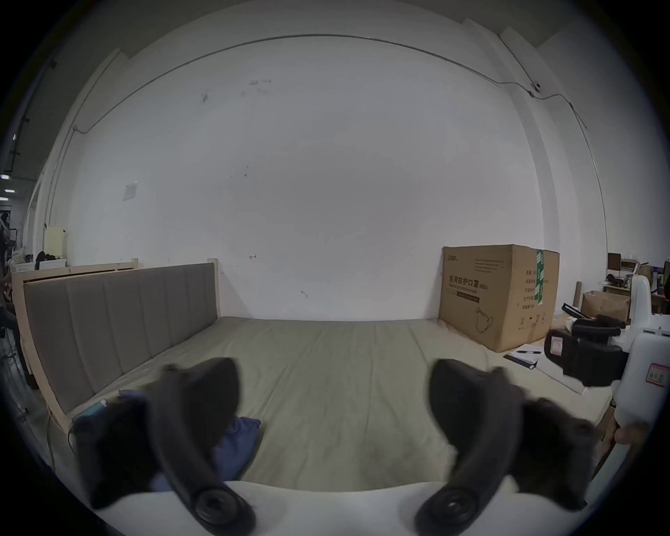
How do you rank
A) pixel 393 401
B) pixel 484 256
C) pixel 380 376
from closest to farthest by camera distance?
pixel 393 401
pixel 380 376
pixel 484 256

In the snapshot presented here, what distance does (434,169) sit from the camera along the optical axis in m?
1.19

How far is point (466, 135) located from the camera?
3.858 feet

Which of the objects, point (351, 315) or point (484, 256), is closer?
point (484, 256)

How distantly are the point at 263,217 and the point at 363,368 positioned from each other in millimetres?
1008

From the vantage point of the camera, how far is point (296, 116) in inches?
44.00

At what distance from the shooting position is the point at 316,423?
0.38 meters

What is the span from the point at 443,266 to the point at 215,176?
5.556 feet

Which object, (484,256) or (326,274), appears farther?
(326,274)

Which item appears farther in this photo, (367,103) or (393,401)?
(367,103)

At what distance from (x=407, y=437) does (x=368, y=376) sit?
281 millimetres

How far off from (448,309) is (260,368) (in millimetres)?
1129

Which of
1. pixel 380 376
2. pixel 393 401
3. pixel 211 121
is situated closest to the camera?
pixel 393 401

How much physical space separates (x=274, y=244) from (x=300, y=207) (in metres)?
0.28

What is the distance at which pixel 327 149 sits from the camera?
1151mm

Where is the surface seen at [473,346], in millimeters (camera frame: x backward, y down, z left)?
(-754, 371, -662)

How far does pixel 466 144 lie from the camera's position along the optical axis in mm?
1181

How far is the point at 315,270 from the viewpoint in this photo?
1.20m

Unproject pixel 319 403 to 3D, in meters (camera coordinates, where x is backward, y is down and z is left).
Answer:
(-0.461, 0.369, 0.043)

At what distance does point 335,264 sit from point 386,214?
1.491 feet

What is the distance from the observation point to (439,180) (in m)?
1.19

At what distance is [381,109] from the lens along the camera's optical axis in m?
1.14

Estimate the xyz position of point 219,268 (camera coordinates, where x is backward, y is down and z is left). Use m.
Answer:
(-1.155, -0.005, 0.758)
